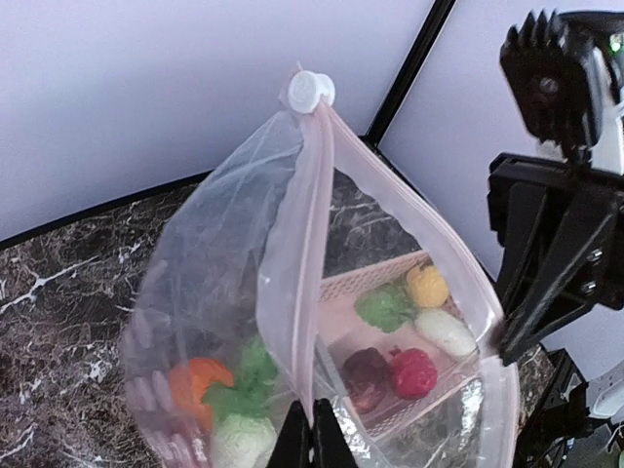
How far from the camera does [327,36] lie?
524 mm

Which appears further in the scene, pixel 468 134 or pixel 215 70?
pixel 468 134

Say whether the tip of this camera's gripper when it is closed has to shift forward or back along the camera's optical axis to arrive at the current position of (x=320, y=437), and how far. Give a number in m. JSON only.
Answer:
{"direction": "back", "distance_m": 0.021}

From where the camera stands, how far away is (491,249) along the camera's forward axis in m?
0.70

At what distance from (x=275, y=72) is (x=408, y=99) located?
390 millimetres

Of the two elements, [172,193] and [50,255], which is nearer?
[50,255]

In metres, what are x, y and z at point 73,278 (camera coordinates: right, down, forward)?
(-0.331, 0.062, 0.402)

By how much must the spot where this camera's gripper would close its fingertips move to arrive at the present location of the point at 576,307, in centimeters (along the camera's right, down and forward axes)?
(12.8, -2.0, 2.7)

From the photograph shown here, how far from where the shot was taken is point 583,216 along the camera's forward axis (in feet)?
0.34

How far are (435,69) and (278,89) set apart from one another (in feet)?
1.26

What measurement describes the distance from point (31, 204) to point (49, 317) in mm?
185

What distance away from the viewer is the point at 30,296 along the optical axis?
362 millimetres

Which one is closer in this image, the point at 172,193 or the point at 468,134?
the point at 172,193

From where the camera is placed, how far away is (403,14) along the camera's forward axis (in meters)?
0.57

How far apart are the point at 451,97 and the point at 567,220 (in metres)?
0.67

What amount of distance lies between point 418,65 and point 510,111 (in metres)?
0.24

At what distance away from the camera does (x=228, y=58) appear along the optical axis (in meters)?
0.45

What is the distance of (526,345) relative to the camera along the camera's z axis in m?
0.11

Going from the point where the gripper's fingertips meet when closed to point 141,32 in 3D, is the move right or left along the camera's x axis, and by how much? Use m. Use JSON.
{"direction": "left", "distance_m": 0.210}

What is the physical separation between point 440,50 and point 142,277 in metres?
0.75

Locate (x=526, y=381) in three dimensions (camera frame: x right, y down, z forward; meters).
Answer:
(0.435, 0.284, 0.507)

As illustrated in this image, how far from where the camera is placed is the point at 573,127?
97mm

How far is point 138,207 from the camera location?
0.51 metres

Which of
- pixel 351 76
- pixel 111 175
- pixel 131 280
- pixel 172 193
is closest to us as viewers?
pixel 131 280

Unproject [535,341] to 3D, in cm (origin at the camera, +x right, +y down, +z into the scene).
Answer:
(10.2, 4.6, 11.7)

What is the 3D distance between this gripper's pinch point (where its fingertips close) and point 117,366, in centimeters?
37.4

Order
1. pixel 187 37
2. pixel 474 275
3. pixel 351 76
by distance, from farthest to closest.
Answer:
pixel 351 76 → pixel 187 37 → pixel 474 275
